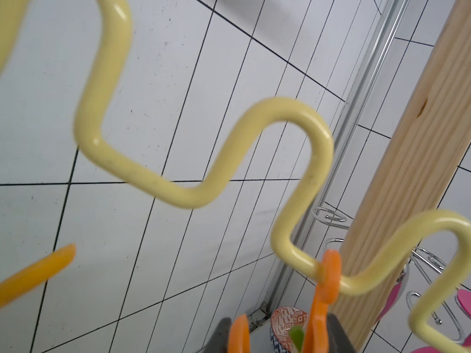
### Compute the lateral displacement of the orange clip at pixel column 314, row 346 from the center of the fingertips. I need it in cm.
right 1.2 cm

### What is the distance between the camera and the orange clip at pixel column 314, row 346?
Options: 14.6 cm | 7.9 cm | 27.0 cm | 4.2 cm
7.9 cm

